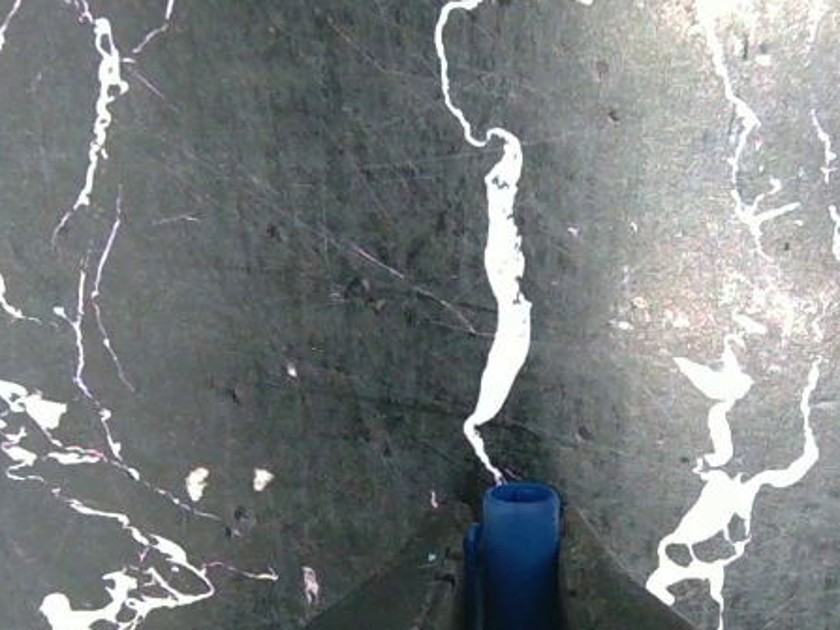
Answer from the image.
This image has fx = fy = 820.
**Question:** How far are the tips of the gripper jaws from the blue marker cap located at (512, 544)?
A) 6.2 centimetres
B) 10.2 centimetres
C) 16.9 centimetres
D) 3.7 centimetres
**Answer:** D)

